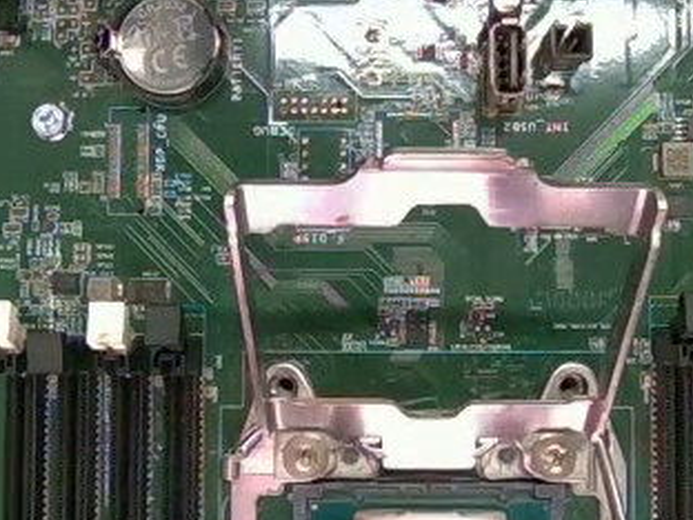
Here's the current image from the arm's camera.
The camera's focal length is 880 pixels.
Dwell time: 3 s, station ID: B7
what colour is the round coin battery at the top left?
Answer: The coin battery is silver.
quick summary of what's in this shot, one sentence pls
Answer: A close-up of a green circuit board with a raised metal frame over a socket area, a coin battery at the top left and dark slots along the sides.
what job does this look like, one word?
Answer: Assembly
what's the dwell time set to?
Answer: The dwell time is 3 s.
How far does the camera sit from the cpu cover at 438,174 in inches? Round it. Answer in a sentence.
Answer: That's 5 inches.
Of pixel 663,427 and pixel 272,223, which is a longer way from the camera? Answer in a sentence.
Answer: That would be pixel 663,427.
